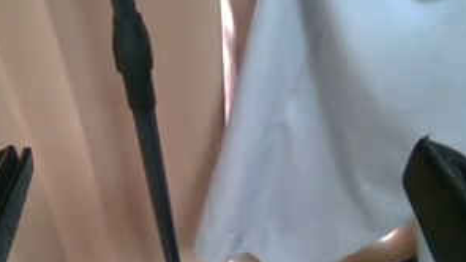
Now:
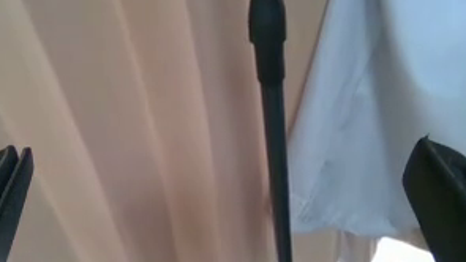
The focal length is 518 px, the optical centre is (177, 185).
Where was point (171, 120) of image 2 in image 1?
[51, 139]
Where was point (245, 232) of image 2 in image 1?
[138, 244]
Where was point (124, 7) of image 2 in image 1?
out of view
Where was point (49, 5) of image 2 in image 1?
out of view
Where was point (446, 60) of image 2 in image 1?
[310, 76]
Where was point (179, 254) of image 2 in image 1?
out of view
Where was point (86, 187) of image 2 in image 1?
out of view
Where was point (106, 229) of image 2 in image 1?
out of view
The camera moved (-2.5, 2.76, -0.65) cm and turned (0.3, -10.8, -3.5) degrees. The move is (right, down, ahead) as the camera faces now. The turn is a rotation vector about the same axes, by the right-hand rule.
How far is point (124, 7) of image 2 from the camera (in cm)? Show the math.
Same point in image 1: out of view, so can't triangulate
Estimated depth ≈ 63.0 cm
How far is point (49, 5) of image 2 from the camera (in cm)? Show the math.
Same point in image 1: out of view, so can't triangulate
Estimated depth ≈ 57.2 cm
